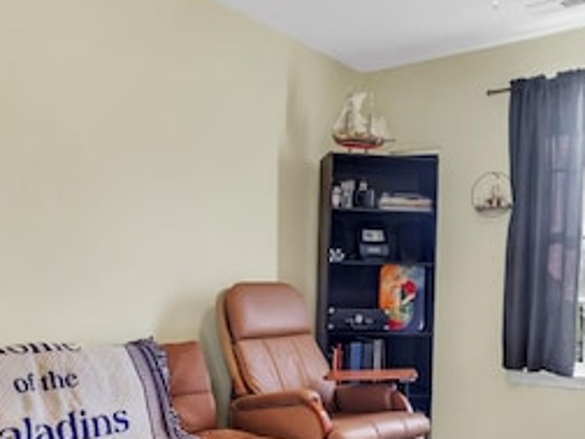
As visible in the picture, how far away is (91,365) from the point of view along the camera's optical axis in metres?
2.81

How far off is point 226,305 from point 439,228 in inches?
66.0

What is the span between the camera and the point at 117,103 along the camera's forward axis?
3380mm

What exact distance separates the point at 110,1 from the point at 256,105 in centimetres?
108

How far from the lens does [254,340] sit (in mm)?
3590

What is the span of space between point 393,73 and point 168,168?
6.57 feet

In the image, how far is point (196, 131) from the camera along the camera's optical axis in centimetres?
378

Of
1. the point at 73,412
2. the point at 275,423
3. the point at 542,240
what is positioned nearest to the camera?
the point at 73,412

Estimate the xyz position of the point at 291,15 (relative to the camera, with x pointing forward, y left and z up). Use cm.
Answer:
(413, 1, 112)

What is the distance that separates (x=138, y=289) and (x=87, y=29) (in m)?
1.20

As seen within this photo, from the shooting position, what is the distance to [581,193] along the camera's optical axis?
13.1 feet

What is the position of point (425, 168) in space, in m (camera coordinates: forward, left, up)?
(4.48, -0.83, 0.30)

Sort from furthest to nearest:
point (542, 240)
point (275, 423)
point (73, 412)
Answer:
point (542, 240) → point (275, 423) → point (73, 412)

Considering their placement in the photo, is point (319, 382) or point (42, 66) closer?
point (42, 66)

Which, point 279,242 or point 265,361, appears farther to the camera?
point 279,242

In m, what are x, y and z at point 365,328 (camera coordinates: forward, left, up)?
(4.29, -0.45, -0.68)

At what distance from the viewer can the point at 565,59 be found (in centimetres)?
421

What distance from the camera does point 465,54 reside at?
4.61 metres

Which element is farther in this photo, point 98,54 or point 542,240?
point 542,240

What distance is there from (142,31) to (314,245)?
70.2 inches

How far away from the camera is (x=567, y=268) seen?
3973 millimetres

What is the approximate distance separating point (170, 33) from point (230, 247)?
1.15m

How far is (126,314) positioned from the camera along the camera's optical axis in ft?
11.0
